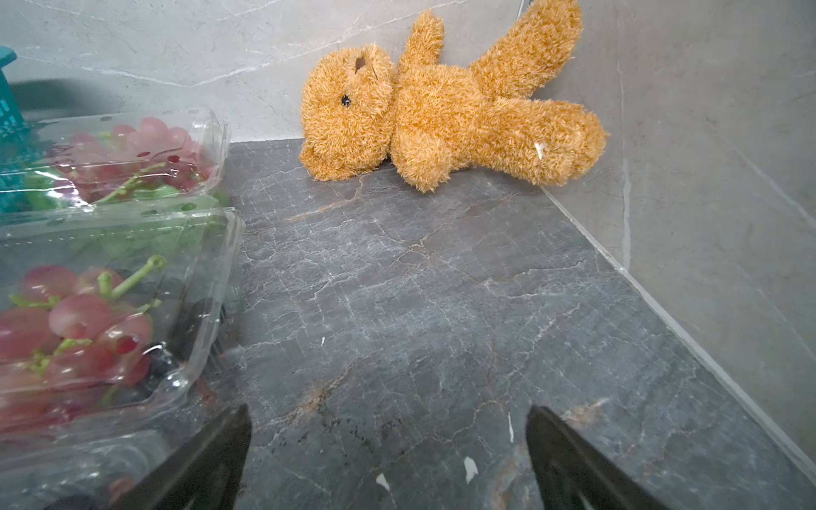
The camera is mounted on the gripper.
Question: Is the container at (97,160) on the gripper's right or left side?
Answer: left

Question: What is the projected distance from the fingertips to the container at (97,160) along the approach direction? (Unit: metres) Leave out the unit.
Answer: 0.147

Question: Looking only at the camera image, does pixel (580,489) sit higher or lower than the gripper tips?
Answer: lower

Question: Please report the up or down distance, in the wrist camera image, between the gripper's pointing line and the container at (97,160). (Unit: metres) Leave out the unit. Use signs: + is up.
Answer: +0.054

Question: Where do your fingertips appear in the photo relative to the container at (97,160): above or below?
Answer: below

